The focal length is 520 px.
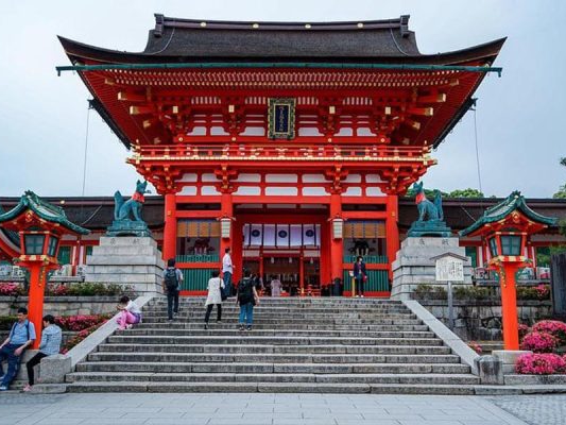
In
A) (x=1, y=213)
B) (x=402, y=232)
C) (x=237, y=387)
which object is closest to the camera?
(x=237, y=387)

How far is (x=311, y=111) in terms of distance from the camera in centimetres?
2282

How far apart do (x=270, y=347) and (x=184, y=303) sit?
514cm

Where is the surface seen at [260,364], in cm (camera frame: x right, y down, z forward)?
(-47, 324, 1099)

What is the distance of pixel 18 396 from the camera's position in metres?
9.55

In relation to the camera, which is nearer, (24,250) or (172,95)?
(24,250)

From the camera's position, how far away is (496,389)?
10111 mm

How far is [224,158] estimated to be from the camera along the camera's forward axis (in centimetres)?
2088

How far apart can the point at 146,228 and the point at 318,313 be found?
680 cm

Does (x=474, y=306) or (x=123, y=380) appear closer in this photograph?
(x=123, y=380)

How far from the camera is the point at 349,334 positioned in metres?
13.4

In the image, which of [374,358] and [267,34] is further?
[267,34]

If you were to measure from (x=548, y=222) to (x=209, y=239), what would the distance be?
14.5 m

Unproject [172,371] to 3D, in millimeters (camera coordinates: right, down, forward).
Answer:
(-2359, 3389, 11024)

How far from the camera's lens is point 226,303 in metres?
16.6

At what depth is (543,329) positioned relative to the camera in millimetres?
13191

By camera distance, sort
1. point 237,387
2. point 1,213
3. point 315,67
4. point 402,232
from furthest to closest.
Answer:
point 402,232
point 315,67
point 1,213
point 237,387

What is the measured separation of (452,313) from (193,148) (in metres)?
12.0

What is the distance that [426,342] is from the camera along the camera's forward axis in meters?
12.7

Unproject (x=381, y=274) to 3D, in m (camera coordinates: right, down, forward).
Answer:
(3.98, 2.50, 20.91)

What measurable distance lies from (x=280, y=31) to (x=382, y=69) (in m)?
9.69

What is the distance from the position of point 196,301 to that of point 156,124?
35.3 feet

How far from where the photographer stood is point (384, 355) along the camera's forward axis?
11806mm
